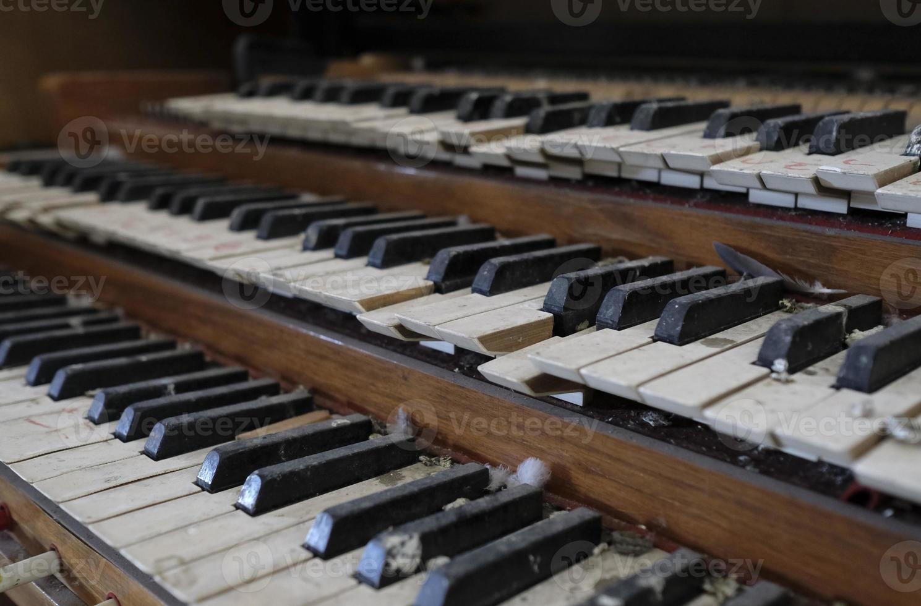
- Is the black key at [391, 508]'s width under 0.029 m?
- Yes.
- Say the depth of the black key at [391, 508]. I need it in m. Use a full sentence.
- The z-distance from the camera to the black key at [391, 508] is 0.467 m.
